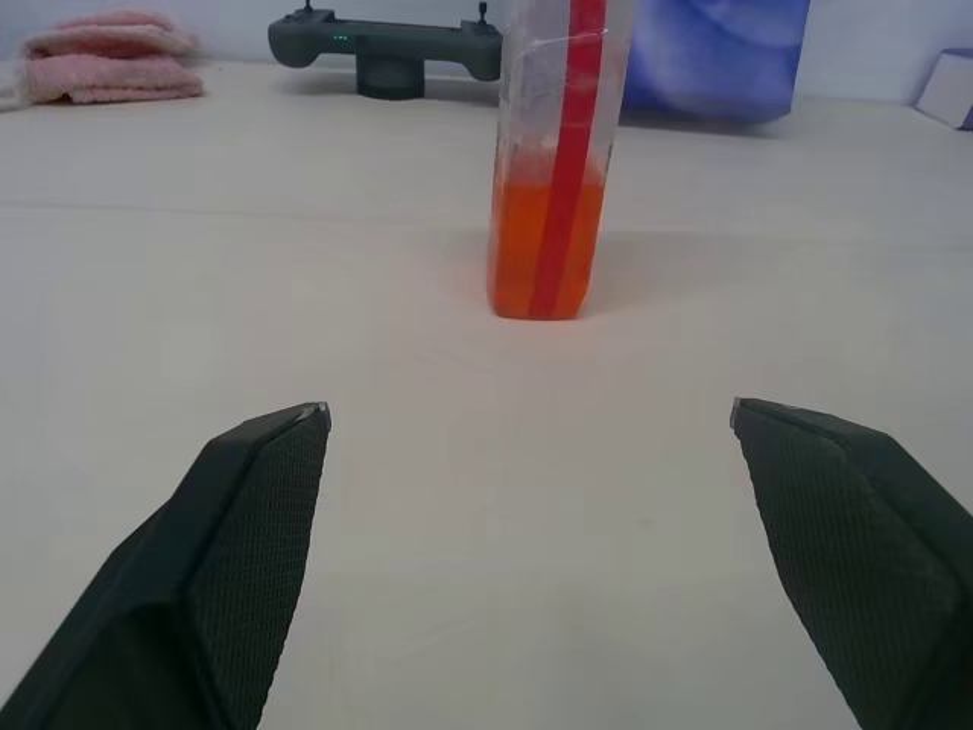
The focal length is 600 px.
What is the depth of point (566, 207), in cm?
23.6
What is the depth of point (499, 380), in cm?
23.1
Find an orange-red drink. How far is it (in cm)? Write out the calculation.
Position in the image: (541, 251)
Edges: (497, 151), (608, 163)
Span in pixels = √((608 - 497)² + (163 - 151)²) = 112 px
Real span ≈ 4.3 cm
Distance = focal length · real span / span in pixels = 600 · 4.3 / 112 = 23.0 cm
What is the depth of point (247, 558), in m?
0.069
